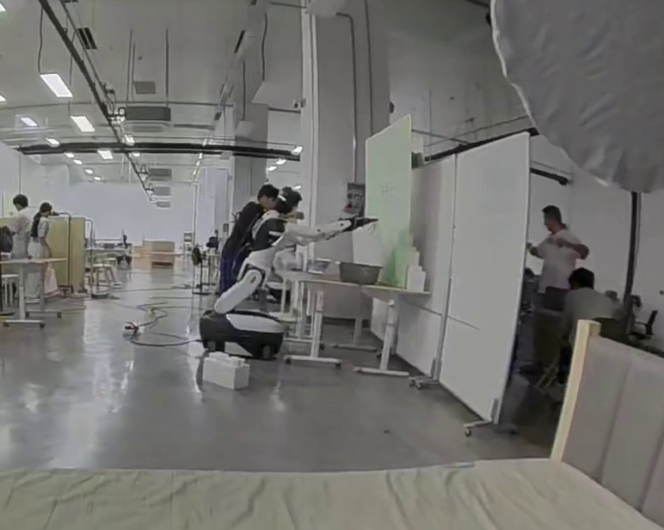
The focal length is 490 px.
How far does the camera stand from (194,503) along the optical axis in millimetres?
801

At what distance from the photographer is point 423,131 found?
7.52 m

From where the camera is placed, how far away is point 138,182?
679.3 cm

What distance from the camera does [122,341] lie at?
4227mm

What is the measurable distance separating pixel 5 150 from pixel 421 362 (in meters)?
6.47

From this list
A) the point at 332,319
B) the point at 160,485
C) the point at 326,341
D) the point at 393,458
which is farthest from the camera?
the point at 332,319

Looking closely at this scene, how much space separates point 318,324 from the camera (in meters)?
4.61

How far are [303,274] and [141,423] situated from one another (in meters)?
2.20

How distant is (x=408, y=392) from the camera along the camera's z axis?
3722 mm

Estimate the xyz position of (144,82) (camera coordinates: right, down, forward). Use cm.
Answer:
(-269.2, -304.7, 725.7)

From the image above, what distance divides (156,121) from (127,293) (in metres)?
2.84

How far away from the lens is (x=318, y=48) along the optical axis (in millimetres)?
6190

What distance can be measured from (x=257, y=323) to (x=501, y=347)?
1.99 metres

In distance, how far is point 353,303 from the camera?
18.899 ft

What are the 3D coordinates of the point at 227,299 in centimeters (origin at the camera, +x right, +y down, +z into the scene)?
(-87.2, 28.5, 408.2)

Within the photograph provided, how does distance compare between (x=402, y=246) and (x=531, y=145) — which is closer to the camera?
(x=531, y=145)

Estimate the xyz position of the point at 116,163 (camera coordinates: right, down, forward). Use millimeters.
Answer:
(-3016, -1609, 6732)

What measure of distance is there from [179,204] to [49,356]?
3.82 metres

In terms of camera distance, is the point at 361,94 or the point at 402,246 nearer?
the point at 402,246

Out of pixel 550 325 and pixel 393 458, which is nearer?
pixel 393 458

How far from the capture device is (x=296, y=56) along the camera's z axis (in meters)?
7.11

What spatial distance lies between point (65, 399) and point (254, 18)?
5.98m

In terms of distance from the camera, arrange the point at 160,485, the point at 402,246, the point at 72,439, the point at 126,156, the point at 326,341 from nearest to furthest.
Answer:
the point at 160,485 → the point at 72,439 → the point at 402,246 → the point at 326,341 → the point at 126,156
